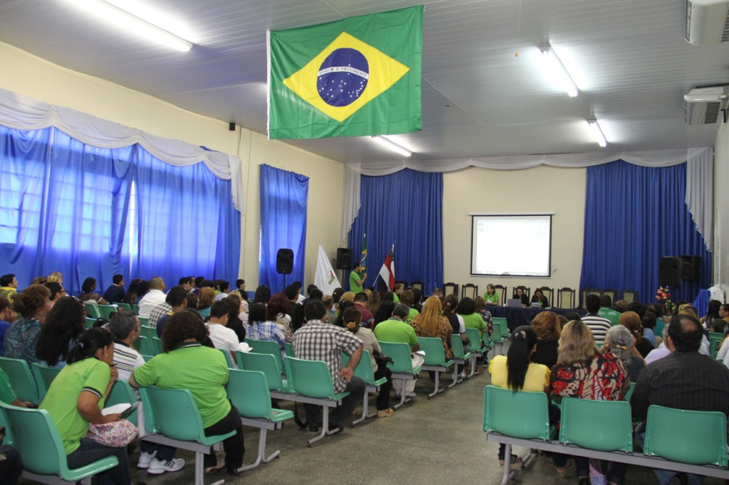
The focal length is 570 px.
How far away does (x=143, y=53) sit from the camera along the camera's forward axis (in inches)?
316

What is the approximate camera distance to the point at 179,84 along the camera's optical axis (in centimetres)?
941

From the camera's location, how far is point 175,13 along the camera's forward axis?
21.9 feet

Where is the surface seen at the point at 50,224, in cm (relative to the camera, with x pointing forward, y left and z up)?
(836, 461, 27)

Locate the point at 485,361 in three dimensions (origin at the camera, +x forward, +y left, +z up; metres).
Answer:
(8.68, -1.85, -1.81)

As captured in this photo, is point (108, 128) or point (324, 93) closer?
point (324, 93)

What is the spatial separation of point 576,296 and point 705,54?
7256 mm

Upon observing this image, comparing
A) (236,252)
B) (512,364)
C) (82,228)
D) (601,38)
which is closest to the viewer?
(512,364)

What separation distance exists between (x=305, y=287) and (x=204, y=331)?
1123 centimetres

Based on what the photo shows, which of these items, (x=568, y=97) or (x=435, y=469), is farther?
(x=568, y=97)

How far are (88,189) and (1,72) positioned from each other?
6.53ft

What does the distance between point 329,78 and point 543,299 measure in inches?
336

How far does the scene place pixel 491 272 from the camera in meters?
14.5

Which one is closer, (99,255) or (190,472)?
(190,472)

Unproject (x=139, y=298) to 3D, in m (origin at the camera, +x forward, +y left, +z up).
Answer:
(8.40, 3.32, -0.82)

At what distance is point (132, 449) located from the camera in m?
4.18

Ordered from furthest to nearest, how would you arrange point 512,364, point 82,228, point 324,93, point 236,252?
1. point 236,252
2. point 82,228
3. point 324,93
4. point 512,364

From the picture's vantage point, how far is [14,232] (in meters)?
7.93

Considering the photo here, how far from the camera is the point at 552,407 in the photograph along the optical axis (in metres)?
3.94

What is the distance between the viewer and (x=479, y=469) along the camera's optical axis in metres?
4.21

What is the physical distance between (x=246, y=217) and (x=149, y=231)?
2.75 metres

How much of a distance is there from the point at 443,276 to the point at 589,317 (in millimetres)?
9149

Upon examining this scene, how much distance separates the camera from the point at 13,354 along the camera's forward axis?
3.90 metres
